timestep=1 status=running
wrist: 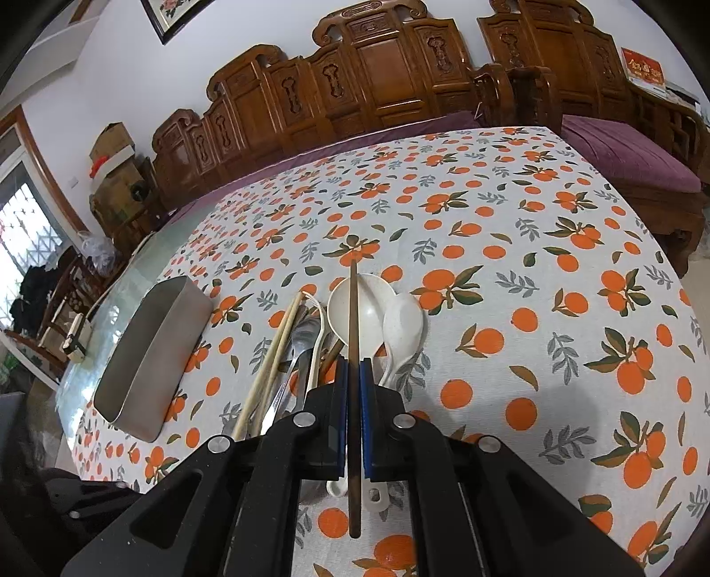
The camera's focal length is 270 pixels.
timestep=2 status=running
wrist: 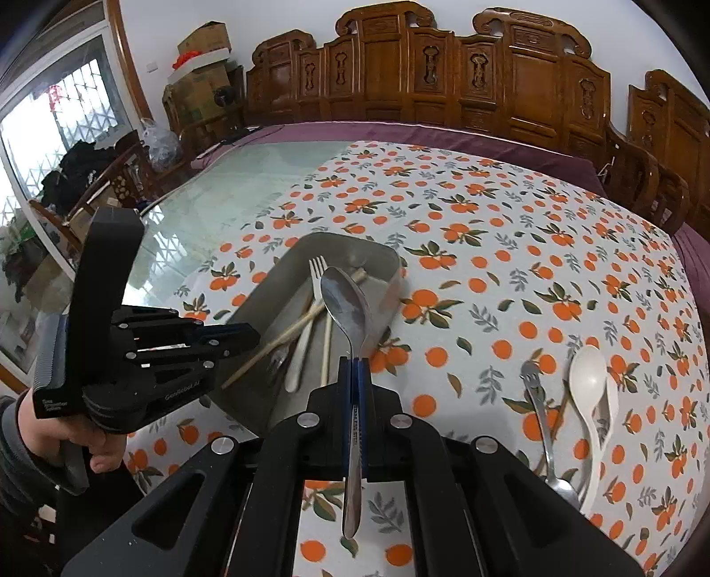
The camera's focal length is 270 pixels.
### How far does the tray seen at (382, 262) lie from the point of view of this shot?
Roughly 0.286 m

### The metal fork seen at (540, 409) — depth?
Roughly 0.188 m

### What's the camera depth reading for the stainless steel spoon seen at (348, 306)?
Roughly 0.150 m

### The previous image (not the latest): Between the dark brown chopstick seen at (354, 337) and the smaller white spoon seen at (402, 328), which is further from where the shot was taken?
The smaller white spoon

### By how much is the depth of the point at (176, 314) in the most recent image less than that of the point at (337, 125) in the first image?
0.876 m

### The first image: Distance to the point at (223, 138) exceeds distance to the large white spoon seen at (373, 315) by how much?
Roughly 1.041 m

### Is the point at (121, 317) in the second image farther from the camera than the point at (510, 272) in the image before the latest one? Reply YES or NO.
NO

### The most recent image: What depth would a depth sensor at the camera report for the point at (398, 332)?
Roughly 0.268 m

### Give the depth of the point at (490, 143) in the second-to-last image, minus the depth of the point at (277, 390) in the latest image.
0.134 m

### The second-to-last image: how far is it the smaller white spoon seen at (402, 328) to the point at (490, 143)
Roughly 0.412 m

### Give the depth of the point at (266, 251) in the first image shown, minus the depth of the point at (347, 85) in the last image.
-0.739 m

